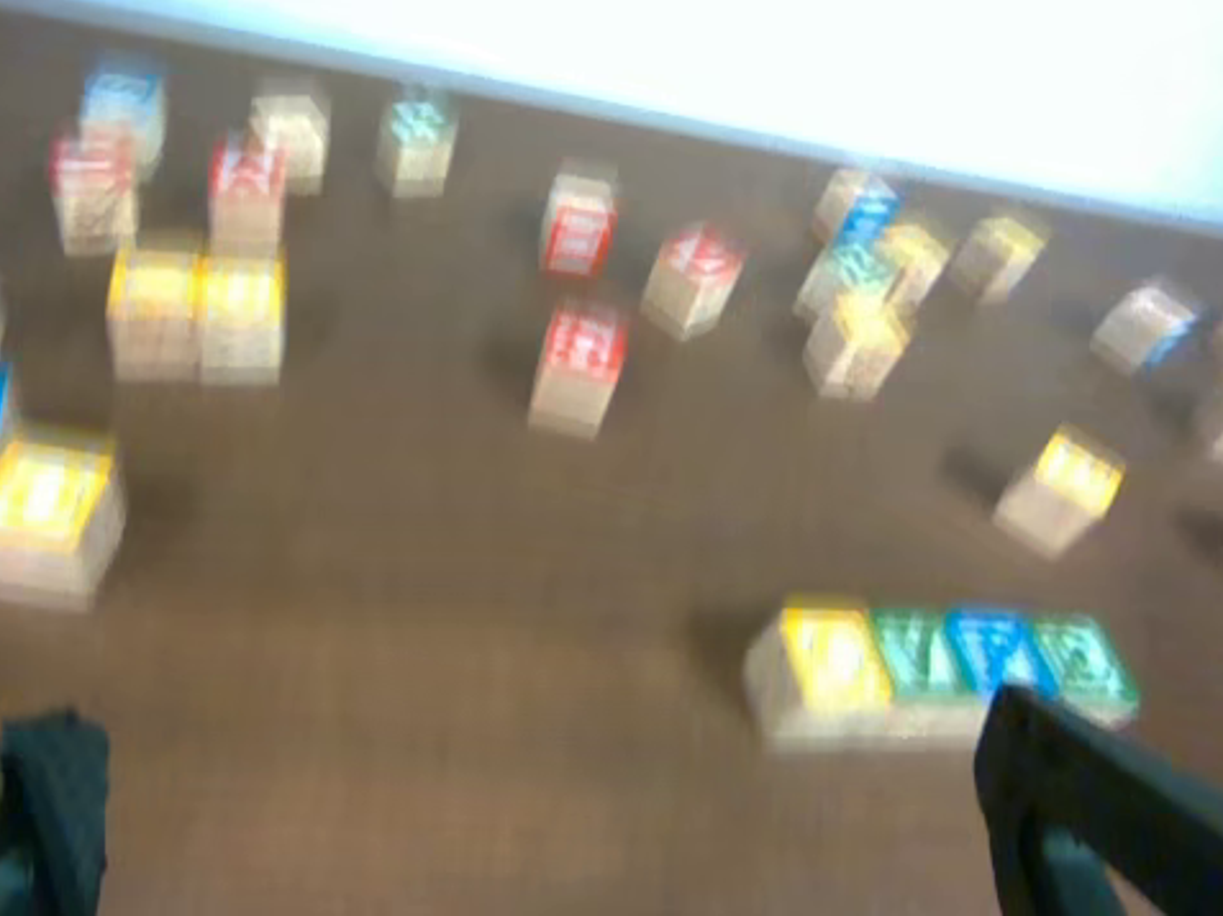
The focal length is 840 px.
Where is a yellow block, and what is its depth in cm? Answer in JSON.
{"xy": [831, 650], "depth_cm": 25.8}
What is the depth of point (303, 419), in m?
0.315
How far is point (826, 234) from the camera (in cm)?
52.1
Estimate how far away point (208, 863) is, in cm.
20.7
